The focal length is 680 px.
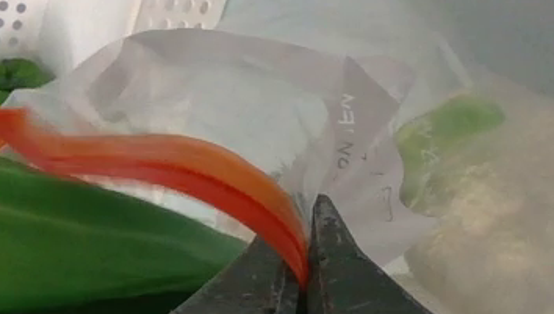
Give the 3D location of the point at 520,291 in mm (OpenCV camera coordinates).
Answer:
(120, 66, 328)

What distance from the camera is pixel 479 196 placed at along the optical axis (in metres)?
0.330

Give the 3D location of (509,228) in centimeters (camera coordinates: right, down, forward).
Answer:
(11.4, 3.5, 32.6)

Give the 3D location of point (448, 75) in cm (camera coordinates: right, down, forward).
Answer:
(9.4, -4.4, 36.1)

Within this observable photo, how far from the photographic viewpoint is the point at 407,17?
1.229ft

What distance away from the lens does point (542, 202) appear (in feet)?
1.057

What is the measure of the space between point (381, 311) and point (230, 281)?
0.076 feet

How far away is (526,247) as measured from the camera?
324mm

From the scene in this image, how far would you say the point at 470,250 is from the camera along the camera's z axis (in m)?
0.330

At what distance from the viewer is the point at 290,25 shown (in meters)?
0.423

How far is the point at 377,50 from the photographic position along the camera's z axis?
0.387m

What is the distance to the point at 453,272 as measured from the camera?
33.1 cm

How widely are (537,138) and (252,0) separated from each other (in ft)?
0.680

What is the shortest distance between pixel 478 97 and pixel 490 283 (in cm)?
9.5

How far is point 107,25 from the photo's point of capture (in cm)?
52.8
